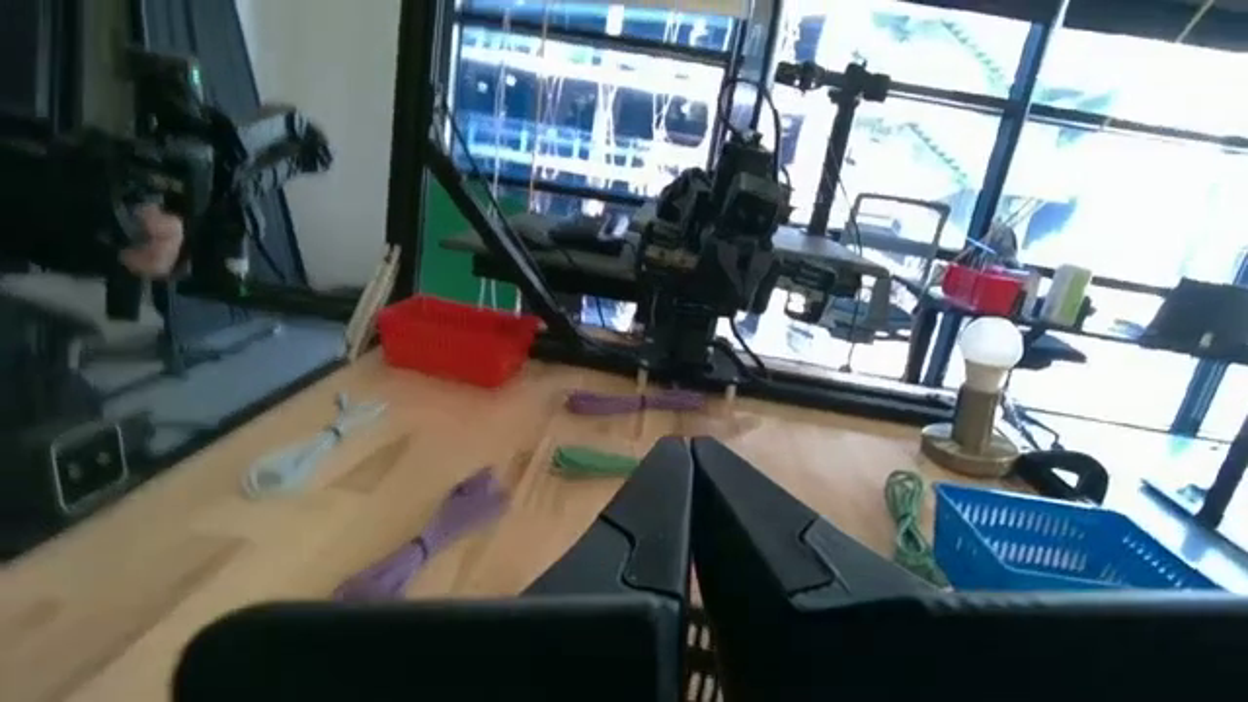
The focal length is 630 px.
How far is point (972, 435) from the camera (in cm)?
67.4
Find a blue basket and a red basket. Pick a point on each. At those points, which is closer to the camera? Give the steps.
Blue basket: at (1020, 543), depth ≈ 48.2 cm
Red basket: at (453, 340), depth ≈ 65.6 cm
Compare the depths: 48.2 < 65.6
Closer: blue basket
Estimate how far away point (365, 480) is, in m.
0.461
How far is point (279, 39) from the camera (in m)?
3.169
